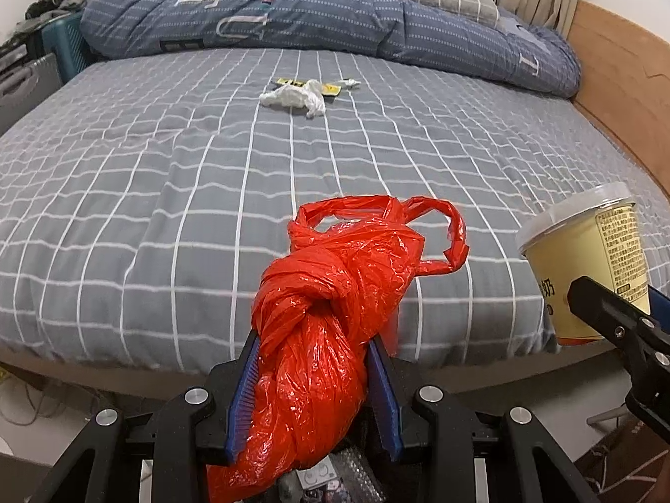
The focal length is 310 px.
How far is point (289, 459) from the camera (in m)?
0.081
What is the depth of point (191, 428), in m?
0.063
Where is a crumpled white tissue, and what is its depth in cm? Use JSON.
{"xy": [297, 97], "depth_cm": 38.4}
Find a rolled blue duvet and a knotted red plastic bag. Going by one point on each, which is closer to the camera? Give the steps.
Rolled blue duvet: at (315, 12), depth ≈ 63.1 cm
Knotted red plastic bag: at (329, 337), depth ≈ 9.9 cm
Compare the depths: 9.9 < 63.1
Closer: knotted red plastic bag
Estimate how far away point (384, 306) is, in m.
0.108
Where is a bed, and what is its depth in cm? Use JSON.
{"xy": [114, 198], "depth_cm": 26.6}
